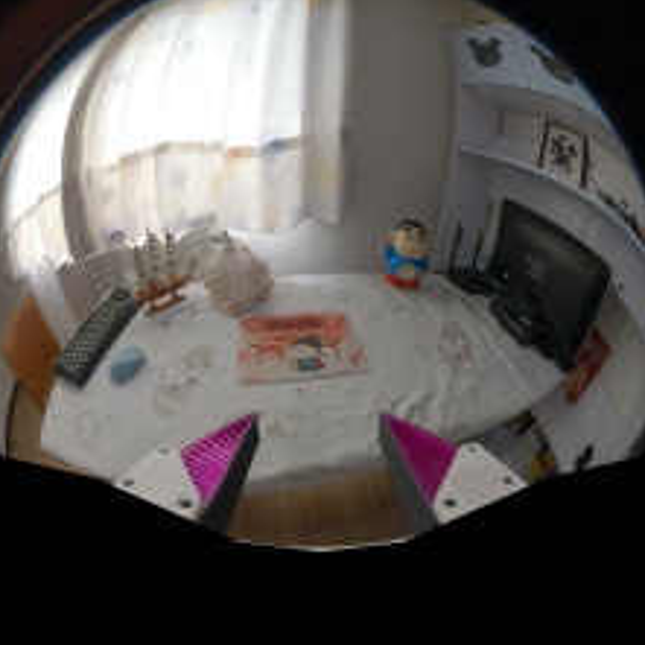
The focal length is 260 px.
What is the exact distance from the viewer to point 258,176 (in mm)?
690

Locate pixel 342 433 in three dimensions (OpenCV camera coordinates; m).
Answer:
(0.033, 0.180, 0.388)

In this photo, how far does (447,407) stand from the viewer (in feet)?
1.434

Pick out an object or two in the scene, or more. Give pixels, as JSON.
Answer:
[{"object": "keyboard", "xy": [97, 337]}]

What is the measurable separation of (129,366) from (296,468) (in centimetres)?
37.9

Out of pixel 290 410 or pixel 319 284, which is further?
pixel 319 284

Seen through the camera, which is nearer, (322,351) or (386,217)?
(322,351)

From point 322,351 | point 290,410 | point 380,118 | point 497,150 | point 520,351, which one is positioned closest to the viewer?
point 290,410

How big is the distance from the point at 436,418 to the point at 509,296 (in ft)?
1.879

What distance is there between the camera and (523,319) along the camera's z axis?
1.919 feet

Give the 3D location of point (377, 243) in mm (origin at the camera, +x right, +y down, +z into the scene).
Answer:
(229, -325, 1003)

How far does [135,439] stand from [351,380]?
41.9 centimetres

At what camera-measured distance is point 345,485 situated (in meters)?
0.982

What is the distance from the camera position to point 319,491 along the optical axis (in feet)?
3.129

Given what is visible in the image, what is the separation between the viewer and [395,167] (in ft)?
2.664

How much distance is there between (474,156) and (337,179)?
26.70 inches

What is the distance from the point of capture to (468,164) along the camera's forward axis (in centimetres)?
81.3

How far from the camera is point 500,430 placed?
2.376 feet
